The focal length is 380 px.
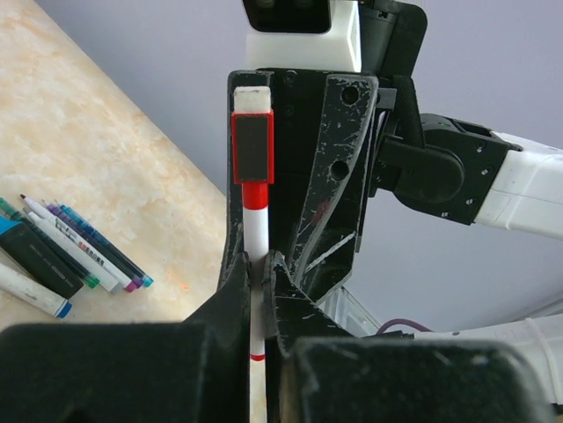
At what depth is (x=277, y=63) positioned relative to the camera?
19.0 cm

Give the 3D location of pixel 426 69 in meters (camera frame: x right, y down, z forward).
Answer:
(0.200, -0.197, 0.535)

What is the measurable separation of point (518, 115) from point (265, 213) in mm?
536

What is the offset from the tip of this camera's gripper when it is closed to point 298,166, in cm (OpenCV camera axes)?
(1.6, -4.2, 4.3)

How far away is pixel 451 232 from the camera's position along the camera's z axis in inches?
24.60

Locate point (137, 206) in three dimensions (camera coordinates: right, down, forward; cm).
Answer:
(-17.1, -0.6, 44.2)

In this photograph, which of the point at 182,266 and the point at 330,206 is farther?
the point at 182,266

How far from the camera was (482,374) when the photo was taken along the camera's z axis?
33mm

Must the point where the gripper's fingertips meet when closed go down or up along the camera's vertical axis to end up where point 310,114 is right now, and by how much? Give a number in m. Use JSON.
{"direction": "up", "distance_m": 0.066}

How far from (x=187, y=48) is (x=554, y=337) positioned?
0.577 metres

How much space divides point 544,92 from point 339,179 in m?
0.499

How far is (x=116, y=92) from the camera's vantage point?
551mm

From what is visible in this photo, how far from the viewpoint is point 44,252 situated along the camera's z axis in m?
0.306

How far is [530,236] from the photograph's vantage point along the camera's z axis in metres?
0.600

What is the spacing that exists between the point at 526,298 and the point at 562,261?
0.266 feet

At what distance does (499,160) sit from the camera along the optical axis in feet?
0.793

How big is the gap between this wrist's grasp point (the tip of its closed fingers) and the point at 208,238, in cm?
36.9

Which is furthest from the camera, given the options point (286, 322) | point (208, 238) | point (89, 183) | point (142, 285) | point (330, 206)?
point (208, 238)

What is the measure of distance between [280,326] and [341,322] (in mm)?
569

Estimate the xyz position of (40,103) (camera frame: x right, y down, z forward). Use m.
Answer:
(-0.280, -0.125, 0.424)

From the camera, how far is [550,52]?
1.644ft

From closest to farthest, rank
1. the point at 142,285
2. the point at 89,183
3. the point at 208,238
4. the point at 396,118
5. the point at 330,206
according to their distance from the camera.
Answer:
the point at 330,206, the point at 396,118, the point at 142,285, the point at 89,183, the point at 208,238

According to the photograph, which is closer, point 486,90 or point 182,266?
point 182,266

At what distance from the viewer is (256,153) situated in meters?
0.124

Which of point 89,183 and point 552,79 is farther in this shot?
point 552,79

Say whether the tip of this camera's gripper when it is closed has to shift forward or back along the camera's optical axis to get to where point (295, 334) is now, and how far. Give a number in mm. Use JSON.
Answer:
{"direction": "back", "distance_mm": 73}

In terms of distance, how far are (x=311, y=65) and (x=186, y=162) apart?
16.61 inches
